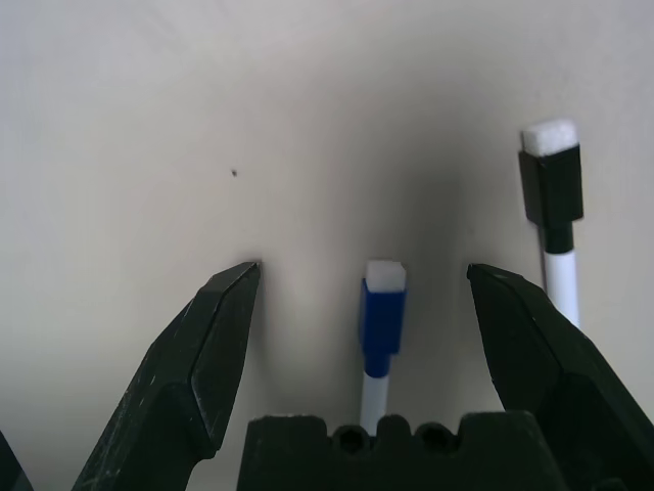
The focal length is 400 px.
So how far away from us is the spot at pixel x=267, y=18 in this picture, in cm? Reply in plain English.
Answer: Relative to the camera, the spot at pixel x=267, y=18 sits at a depth of 9.9 cm.
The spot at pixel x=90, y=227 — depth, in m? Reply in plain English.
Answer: From where the picture was taken, the spot at pixel x=90, y=227 is about 0.115 m away.
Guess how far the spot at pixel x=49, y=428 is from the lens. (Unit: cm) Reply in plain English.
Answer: The spot at pixel x=49, y=428 has a depth from the camera of 14.2 cm.
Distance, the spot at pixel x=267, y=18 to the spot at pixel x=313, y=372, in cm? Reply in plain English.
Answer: The spot at pixel x=267, y=18 and the spot at pixel x=313, y=372 are 11.2 cm apart.
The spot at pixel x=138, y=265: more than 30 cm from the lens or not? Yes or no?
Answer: no
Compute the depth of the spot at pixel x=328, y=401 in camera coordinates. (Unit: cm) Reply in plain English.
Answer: Along the camera's viewing axis, the spot at pixel x=328, y=401 is 15.0 cm out.
